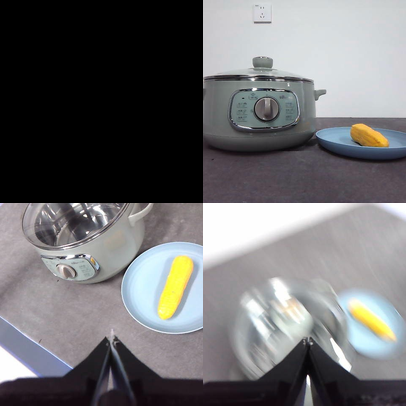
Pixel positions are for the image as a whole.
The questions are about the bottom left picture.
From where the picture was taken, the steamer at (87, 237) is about 32.5 cm away.
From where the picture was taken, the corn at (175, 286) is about 33.9 cm away.
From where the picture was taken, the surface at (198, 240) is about 40.7 cm away.
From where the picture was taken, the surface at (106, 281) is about 44.5 cm away.
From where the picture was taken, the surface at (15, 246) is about 62.4 cm away.
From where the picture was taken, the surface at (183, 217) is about 44.8 cm away.
